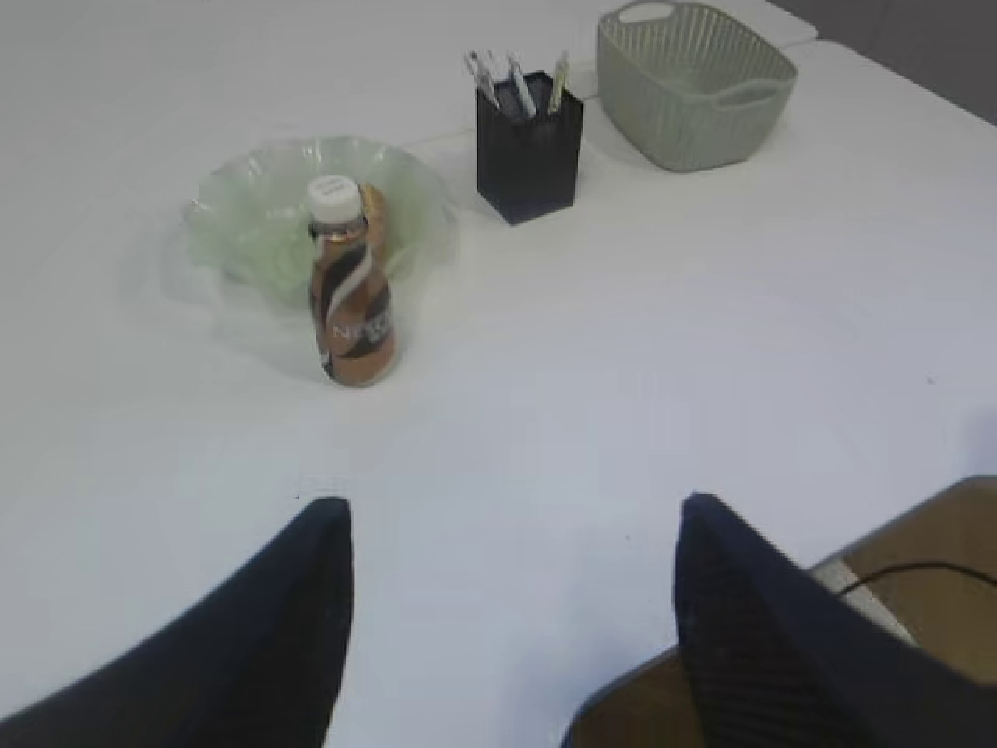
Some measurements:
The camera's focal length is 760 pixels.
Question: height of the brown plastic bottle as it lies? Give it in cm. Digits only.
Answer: 16.4

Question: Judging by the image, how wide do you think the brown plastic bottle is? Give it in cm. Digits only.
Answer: 4.9

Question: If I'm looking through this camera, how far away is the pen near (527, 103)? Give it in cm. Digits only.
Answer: 70.6

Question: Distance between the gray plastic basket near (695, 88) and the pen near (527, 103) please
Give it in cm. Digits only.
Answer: 29.9

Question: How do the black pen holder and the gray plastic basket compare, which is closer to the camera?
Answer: black pen holder

